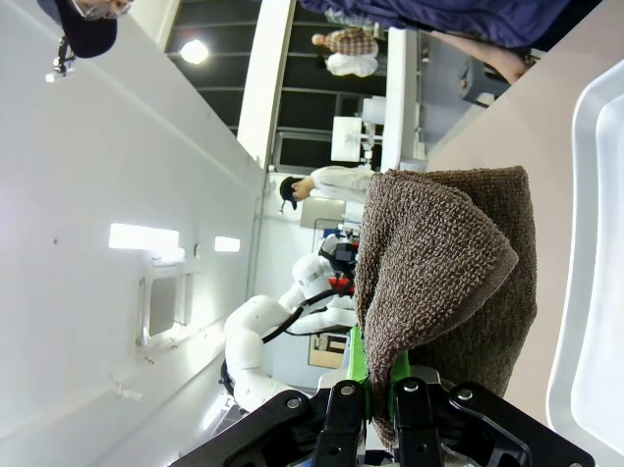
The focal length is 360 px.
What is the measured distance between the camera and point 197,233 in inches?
143.98

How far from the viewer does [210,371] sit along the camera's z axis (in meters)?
4.262

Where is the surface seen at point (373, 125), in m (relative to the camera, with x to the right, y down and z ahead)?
(0.901, -1.582, 5.014)

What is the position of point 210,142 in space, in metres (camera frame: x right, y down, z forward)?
(-1.123, -1.018, 3.809)

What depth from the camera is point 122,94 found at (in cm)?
208.5

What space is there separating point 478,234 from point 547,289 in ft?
1.152

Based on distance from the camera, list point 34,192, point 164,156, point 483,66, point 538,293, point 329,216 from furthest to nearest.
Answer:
point 329,216 → point 164,156 → point 483,66 → point 34,192 → point 538,293

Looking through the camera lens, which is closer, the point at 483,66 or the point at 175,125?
the point at 483,66

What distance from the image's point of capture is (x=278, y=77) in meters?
6.257

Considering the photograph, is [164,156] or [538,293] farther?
[164,156]

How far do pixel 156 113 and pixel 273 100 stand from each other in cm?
394.7

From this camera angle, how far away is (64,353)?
5.457ft

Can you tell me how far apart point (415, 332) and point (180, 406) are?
3.906 metres

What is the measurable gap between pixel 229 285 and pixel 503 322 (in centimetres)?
497.7

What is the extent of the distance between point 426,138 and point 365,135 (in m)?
1.228

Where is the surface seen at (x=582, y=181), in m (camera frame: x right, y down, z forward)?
(0.273, -0.054, 0.288)

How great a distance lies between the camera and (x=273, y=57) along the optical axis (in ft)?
20.311

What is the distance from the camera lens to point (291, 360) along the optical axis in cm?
579.1

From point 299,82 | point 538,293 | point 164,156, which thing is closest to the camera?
point 538,293

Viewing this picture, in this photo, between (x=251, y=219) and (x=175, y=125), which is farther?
(x=251, y=219)

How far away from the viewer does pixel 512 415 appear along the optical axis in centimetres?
8.4

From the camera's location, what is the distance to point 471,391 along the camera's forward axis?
0.096 m

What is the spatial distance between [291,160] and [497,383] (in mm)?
6609
